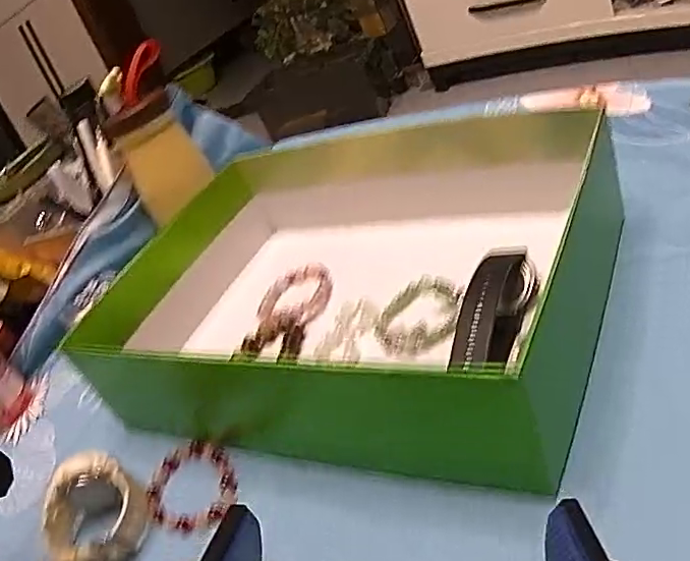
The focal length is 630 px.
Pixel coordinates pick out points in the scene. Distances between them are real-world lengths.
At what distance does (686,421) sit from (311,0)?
1.959 meters

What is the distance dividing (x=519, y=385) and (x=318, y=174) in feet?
0.932

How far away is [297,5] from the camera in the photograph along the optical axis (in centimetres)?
193.7

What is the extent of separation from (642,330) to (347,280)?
0.191 m

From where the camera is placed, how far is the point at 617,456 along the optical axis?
0.226 metres

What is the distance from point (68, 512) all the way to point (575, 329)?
280mm

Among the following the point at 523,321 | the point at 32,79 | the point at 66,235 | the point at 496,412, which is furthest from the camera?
the point at 32,79

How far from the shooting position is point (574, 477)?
0.748 ft

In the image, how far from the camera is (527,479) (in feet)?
0.726

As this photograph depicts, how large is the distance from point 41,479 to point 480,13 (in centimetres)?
172.8

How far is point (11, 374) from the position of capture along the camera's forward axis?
0.456m

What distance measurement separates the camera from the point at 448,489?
24.8cm

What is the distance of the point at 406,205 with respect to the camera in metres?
0.423

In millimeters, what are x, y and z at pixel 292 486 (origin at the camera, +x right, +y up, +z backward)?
(-26, -96, -285)

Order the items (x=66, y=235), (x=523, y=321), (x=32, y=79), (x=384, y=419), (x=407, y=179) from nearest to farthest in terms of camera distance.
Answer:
(x=384, y=419), (x=523, y=321), (x=407, y=179), (x=66, y=235), (x=32, y=79)

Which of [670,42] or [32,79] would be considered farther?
[32,79]

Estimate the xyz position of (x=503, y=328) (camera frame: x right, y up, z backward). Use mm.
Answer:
(76, -22, -295)

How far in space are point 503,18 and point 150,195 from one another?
4.906 ft

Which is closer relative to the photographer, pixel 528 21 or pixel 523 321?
pixel 523 321

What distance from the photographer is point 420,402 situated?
0.216m

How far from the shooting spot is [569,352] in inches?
9.12

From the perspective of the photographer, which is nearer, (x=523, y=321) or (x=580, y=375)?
(x=580, y=375)

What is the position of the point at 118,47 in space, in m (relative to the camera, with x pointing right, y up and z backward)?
(-1.037, 1.074, -2.590)
